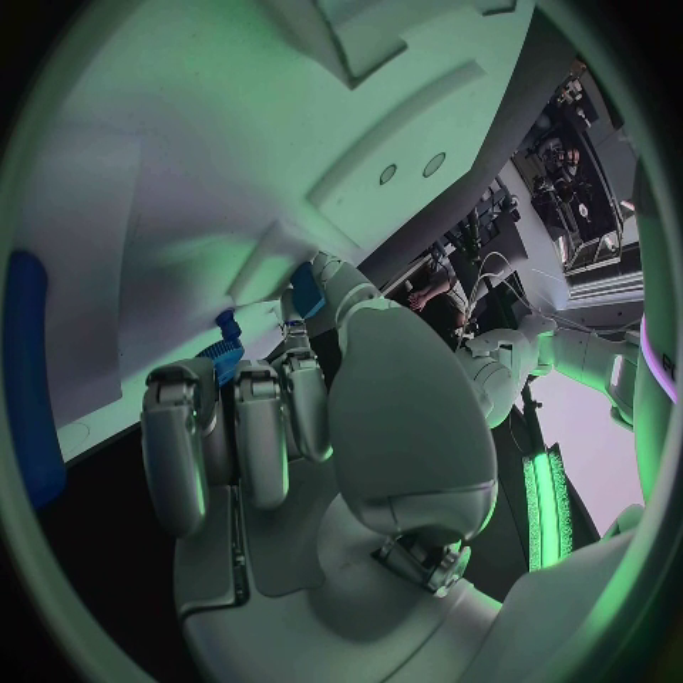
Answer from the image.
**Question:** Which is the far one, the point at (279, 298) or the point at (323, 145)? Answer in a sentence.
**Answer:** The point at (279, 298) is further.

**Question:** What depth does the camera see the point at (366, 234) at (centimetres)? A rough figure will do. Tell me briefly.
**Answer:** Estimated at 15 centimetres.

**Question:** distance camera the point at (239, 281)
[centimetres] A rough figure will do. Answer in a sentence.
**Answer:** I'd say 10 centimetres.

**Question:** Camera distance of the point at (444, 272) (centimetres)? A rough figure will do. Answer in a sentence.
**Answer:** Its depth is about 137 centimetres.

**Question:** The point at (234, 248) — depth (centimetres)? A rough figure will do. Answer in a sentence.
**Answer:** It's 8 centimetres away.

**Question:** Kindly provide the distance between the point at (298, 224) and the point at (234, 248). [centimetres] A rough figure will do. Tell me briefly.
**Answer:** About 4 centimetres.

